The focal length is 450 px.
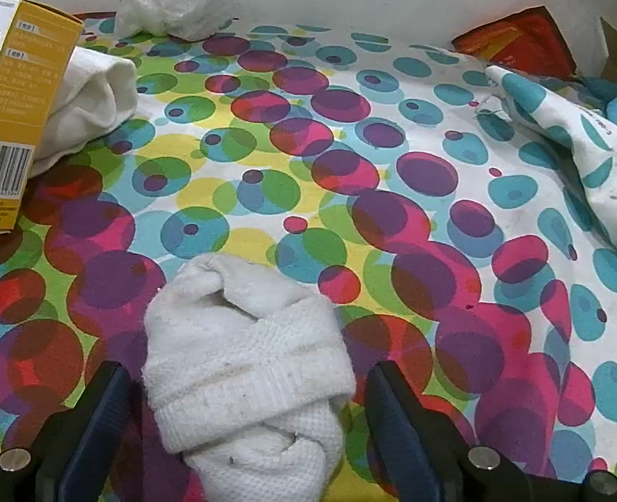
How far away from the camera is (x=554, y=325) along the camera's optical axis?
0.130m

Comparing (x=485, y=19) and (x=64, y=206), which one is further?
(x=485, y=19)

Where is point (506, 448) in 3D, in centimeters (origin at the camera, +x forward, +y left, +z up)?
(10.7, -5.7, -5.4)

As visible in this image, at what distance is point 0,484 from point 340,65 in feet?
0.821

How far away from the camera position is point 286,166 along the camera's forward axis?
18.3 cm

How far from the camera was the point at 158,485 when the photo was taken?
0.332 ft

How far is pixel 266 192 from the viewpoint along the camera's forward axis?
172mm

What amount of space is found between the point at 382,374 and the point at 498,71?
0.167 m

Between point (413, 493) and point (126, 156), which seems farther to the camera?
point (126, 156)

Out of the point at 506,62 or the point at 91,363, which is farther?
the point at 506,62

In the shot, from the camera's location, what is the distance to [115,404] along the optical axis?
9.5 cm

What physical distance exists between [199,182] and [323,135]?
2.44 inches

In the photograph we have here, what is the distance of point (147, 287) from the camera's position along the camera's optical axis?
14.0 cm

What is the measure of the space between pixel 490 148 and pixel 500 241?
6.4 cm

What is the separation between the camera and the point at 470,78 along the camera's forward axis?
0.254m

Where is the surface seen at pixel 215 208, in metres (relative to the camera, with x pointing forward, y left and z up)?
(0.164, 0.035, 0.016)

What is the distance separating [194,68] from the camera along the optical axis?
0.228 metres
